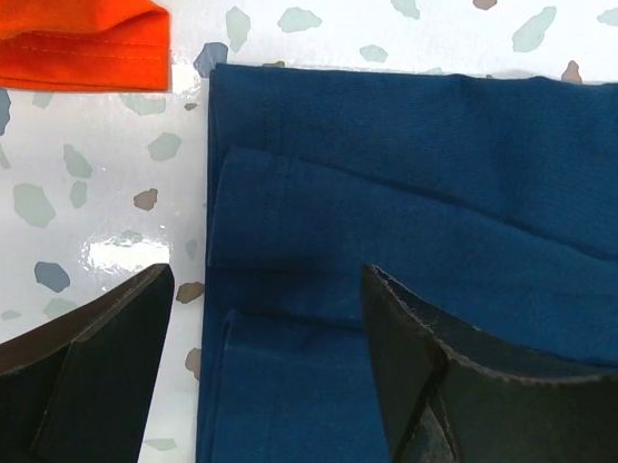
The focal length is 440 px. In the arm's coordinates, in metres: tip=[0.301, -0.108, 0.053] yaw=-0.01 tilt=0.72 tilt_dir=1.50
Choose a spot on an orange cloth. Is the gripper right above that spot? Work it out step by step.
Orange cloth: at (26, 13)
Going straight down, the gripper lands at: (264, 247)
Gap right in the picture ≈ -0.070 m
Gap up in the picture ≈ 0.081 m
Picture right, in the arm's axes = (cos(yaw), sin(yaw)) = (cos(-0.01), sin(-0.01)) = (1.000, -0.010)
Picture up, in the arm's axes = (-sin(yaw), cos(yaw)) = (0.010, 1.000)
Move = gap right × picture right + gap up × picture up = -0.070 × (1.000, -0.010) + 0.081 × (0.010, 1.000) = (-0.069, 0.082) m
New position = tip + move = (0.301, -0.108) + (-0.069, 0.082) = (0.232, -0.026) m
Length of the move = √((-0.069)² + 0.082²) = 0.107 m
Lined up (within 0.02 m)? 0.107 ≥ 0.02, so no
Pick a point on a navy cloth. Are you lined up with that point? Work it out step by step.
Navy cloth: at (488, 191)
Going straight down, the gripper lands at: (264, 247)
Gap right in the picture ≈ 0.097 m
Gap up in the picture ≈ 0.025 m
Picture right, in the arm's axes = (cos(yaw), sin(yaw)) = (cos(-0.01), sin(-0.01)) = (1.000, -0.010)
Picture up, in the arm's axes = (-sin(yaw), cos(yaw)) = (0.010, 1.000)
Move = gap right × picture right + gap up × picture up = 0.097 × (1.000, -0.010) + 0.025 × (0.010, 1.000) = (0.097, 0.024) m
New position = tip + move = (0.301, -0.108) + (0.097, 0.024) = (0.398, -0.084) m
Length of the move = √(0.097² + 0.024²) = 0.100 m
Lined up (within 0.02 m)? 0.100 ≥ 0.02, so no
